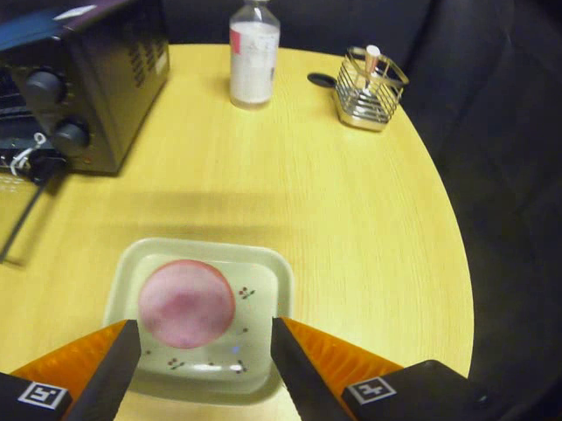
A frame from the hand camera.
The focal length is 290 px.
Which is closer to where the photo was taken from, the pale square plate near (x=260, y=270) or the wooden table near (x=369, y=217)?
the pale square plate
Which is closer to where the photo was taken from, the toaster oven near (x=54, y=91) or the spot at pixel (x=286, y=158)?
the toaster oven near (x=54, y=91)
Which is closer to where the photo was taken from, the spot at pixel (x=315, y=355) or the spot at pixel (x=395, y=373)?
the spot at pixel (x=395, y=373)
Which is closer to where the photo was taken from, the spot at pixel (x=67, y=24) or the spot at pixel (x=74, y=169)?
the spot at pixel (x=67, y=24)
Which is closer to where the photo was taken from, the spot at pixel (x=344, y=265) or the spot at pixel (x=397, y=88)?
the spot at pixel (x=344, y=265)
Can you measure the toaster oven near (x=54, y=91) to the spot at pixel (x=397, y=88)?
416 mm
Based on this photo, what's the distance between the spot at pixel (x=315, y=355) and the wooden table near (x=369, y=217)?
215 mm
